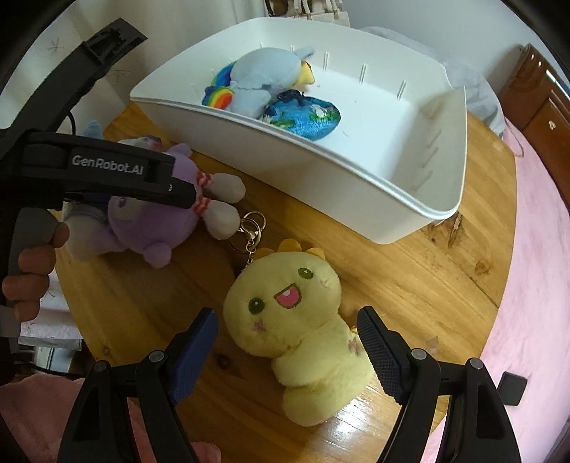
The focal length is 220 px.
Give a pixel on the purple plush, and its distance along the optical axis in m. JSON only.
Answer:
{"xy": [150, 228], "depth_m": 0.136}

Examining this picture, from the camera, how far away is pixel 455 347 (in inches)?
5.69

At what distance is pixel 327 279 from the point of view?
0.393 feet

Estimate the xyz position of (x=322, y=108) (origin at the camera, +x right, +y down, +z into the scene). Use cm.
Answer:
(3.3, -13.8, 17.9)

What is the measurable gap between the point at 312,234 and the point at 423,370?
0.14 metres

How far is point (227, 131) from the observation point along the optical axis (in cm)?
13.7

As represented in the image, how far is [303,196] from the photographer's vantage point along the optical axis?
17.1 centimetres

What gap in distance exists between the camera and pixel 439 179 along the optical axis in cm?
11.7

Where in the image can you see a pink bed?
[534, 249]

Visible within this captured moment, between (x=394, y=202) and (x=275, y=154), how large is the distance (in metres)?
0.08

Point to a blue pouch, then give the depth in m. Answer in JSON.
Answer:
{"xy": [303, 118], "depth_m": 0.178}

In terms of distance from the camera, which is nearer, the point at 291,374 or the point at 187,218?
the point at 291,374

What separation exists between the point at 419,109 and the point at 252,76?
0.719 feet

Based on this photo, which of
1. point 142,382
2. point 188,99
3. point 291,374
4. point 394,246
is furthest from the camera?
point 188,99

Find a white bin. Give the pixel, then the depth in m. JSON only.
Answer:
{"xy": [392, 185], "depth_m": 0.098}

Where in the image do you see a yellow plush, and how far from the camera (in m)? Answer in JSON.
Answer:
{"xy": [296, 321], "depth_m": 0.109}

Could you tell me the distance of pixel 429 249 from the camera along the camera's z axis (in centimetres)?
17.2

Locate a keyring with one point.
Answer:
[249,228]

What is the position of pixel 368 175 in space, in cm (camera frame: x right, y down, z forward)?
(4.1, -3.8, 10.2)

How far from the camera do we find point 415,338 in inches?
5.95

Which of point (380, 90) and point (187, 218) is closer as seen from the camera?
point (187, 218)

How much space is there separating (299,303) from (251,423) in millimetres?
121

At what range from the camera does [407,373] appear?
0.208 ft
